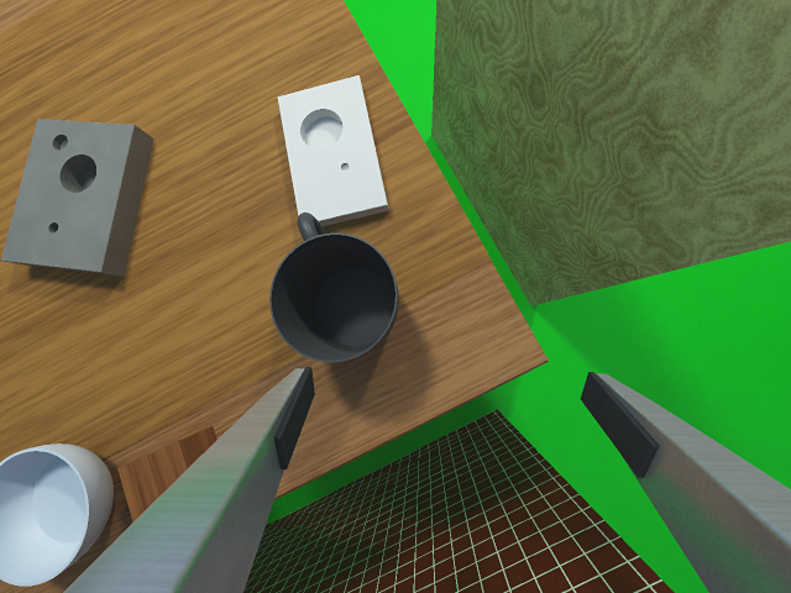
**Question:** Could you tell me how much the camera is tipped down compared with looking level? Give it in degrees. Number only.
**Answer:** 82

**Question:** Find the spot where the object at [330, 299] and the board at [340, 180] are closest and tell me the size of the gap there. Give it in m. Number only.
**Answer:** 0.015

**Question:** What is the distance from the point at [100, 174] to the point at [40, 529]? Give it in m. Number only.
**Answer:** 0.281

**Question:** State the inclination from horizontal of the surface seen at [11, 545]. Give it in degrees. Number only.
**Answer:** 74

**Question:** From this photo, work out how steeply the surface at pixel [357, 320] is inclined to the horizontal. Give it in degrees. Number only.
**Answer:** 0

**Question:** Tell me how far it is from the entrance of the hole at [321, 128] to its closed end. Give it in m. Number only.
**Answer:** 0.010

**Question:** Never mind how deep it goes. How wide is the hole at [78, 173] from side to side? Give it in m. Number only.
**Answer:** 0.034

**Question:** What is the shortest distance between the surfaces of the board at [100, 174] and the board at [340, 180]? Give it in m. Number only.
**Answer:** 0.121

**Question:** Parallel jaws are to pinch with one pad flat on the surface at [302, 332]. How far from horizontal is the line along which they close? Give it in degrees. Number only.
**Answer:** 4

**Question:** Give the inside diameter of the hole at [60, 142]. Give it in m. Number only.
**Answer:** 0.014

